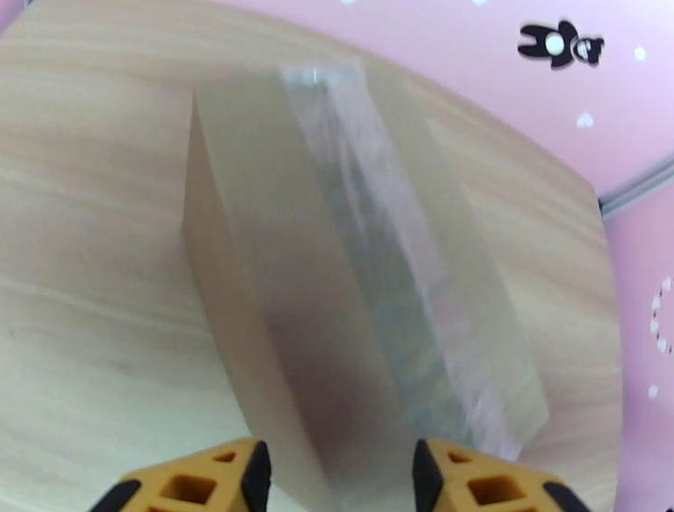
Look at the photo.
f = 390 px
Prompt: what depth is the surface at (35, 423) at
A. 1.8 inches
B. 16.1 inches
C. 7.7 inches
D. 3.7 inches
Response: C.

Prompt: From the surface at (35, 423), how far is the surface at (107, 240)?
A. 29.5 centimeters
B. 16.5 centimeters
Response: B.

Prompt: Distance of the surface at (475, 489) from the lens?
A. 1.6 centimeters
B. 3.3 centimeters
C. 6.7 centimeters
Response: C.

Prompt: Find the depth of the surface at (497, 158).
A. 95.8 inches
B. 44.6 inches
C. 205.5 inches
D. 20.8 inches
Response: D.

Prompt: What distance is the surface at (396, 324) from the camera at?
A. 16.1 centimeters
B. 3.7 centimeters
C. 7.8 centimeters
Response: A.

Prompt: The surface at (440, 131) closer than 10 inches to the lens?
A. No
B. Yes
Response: A.

